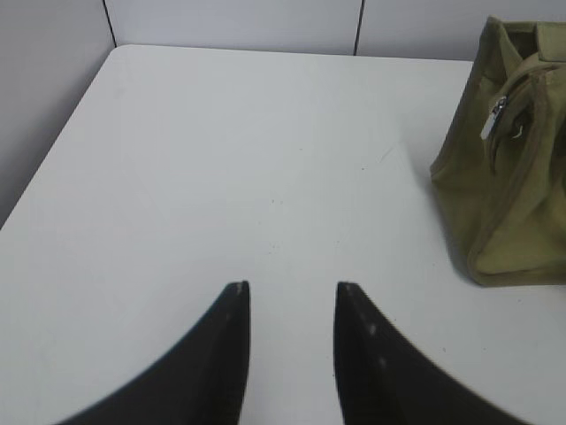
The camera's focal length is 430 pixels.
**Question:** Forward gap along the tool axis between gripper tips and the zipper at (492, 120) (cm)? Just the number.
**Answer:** 24.6

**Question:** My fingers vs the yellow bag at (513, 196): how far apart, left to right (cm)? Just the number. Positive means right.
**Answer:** 17.1

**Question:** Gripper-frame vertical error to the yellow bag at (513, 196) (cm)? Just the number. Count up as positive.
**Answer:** -4.1

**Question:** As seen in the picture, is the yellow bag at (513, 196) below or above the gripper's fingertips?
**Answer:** Above.

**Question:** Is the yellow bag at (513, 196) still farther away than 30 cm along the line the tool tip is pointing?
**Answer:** Nope.

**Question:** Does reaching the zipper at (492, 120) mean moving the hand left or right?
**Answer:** right

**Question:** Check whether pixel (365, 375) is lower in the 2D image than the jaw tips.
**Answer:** Yep.

